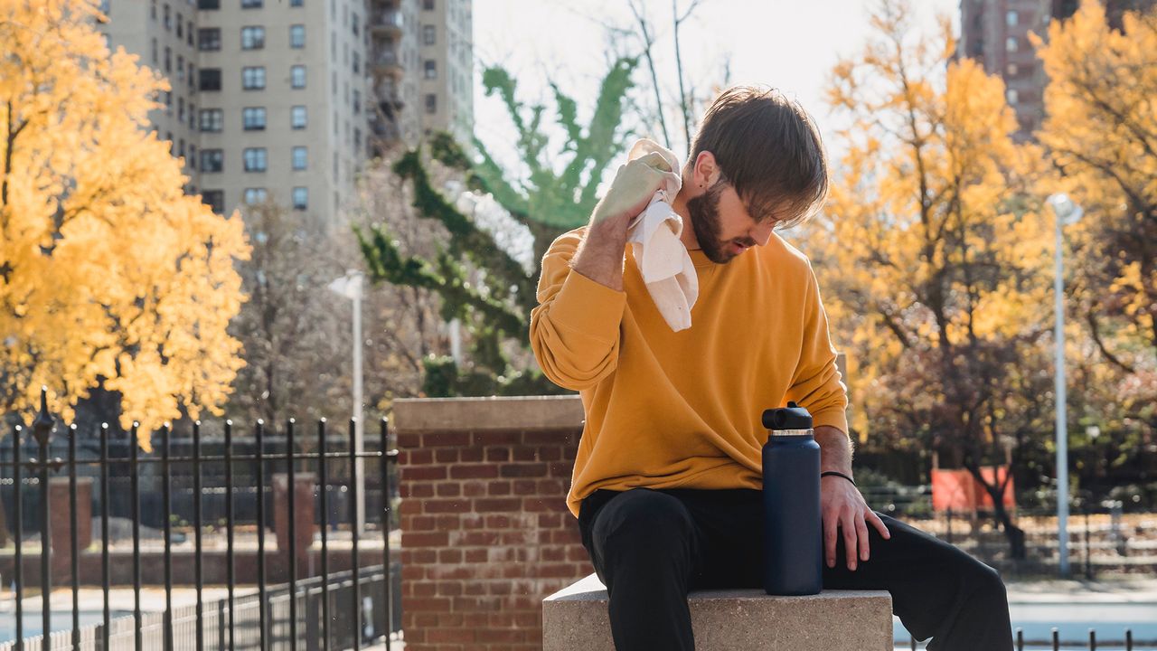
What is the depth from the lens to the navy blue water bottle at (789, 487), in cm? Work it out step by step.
Edge pixels: (792, 402), (794, 595)
Actual size parallel to the image plane ~ 38.3 cm
Size in pixels = sqrt((794 - 792)**2 + (595 - 402)**2) = 193 px
Focal length ~ 1260 px
Distance = focal length * actual size / size in pixels = 1260 * 38.3 / 193 = 250.0 cm
